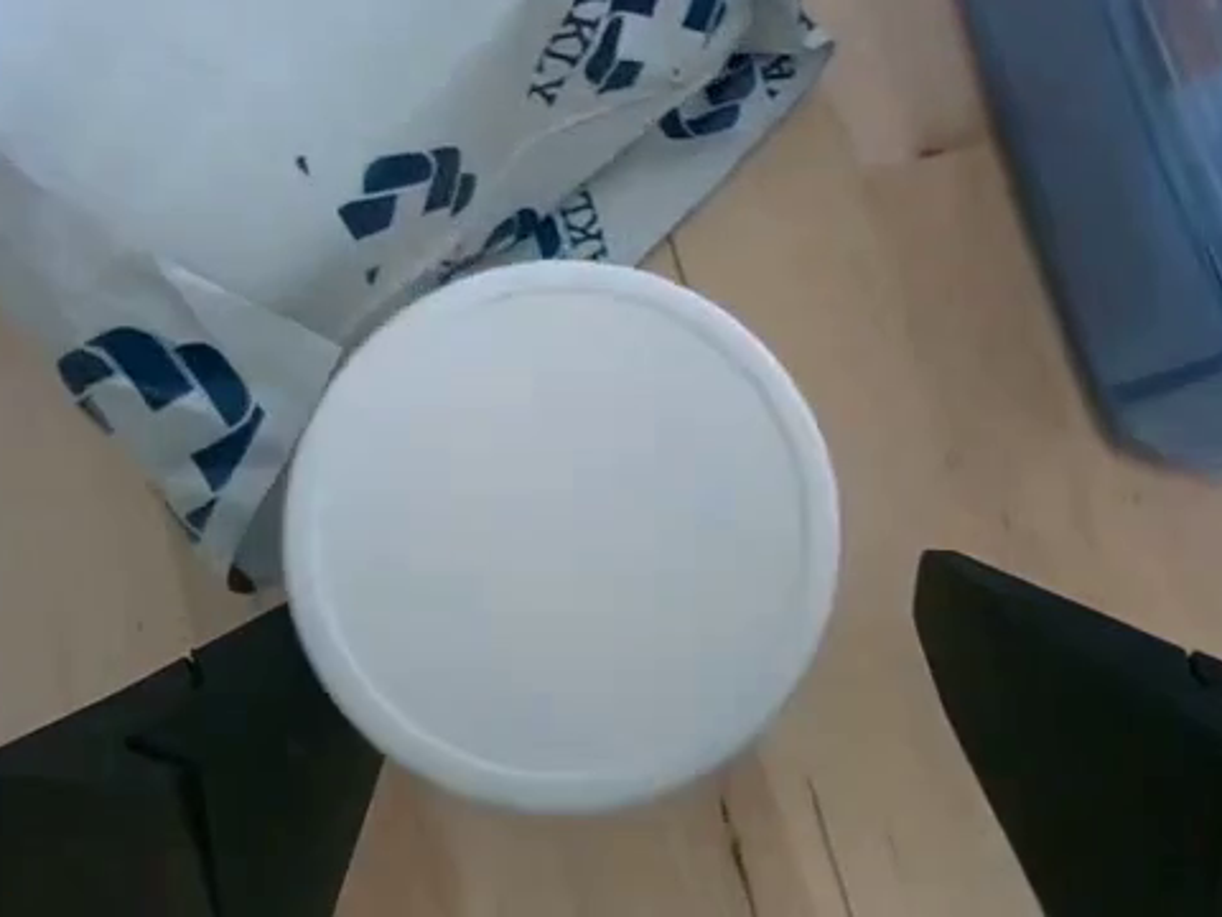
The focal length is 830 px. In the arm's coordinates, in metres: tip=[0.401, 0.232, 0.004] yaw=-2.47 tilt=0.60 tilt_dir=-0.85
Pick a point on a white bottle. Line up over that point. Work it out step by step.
White bottle: pixel (561, 533)
Going straight down, the gripper lands at: (695, 601)
Gap right in the picture ≈ -0.012 m
Gap up in the picture ≈ 0.001 m
Picture right, in the arm's axes = (cos(yaw), sin(yaw)) = (cos(-2.47), sin(-2.47)) = (-0.783, -0.622)
Picture up, in the arm's axes = (-sin(yaw), cos(yaw)) = (0.622, -0.783)
Move = gap right × picture right + gap up × picture up = -0.012 × (-0.783, -0.622) + 0.001 × (0.622, -0.783) = (0.010, 0.007) m
Goal = tip + move = (0.401, 0.232) + (0.010, 0.007) = (0.411, 0.239) m
Distance to move = √(0.010² + 0.007²) = 0.012 m
Lined up before moving (within 0.02 m)? 0.012 < 0.02, so yes
